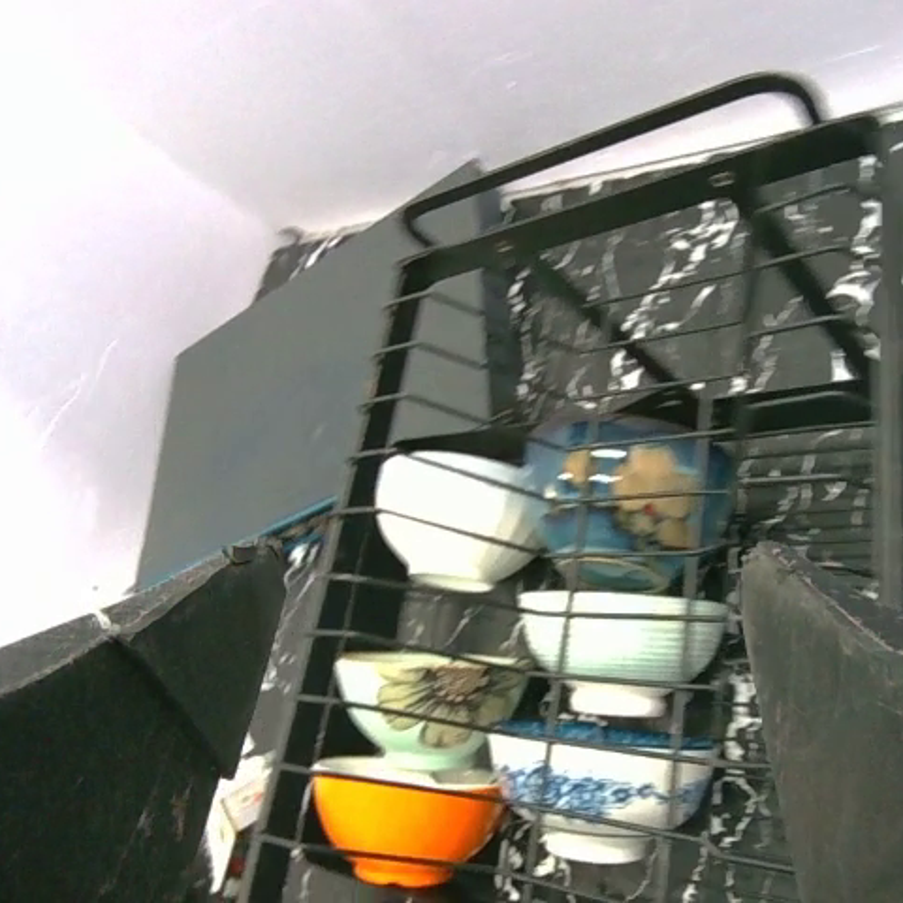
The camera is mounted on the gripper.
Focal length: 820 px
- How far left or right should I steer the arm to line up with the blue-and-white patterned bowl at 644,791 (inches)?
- Close to 2.0 in right.
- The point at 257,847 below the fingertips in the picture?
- Yes.
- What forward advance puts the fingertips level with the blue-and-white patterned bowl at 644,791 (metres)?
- Roughly 0.035 m ahead of the tips.
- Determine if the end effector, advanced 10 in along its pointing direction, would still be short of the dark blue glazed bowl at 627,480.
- No.
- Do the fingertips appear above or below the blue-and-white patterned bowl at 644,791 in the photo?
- In the photo, the fingertips are above the blue-and-white patterned bowl at 644,791.
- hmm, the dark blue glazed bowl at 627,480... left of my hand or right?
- Going by the photo, right.
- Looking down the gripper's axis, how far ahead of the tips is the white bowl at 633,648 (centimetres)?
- It's 9.9 cm.
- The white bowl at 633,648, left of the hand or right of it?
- For the white bowl at 633,648, it's right.
